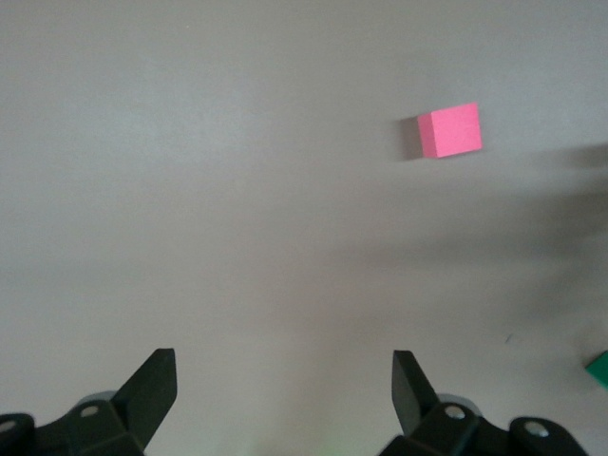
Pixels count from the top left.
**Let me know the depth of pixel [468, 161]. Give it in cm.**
54.0

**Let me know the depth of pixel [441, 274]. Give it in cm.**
57.7

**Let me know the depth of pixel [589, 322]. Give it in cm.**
59.3

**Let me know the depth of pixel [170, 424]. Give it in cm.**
63.8

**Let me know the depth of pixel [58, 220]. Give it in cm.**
56.1

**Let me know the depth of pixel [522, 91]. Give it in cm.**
51.8

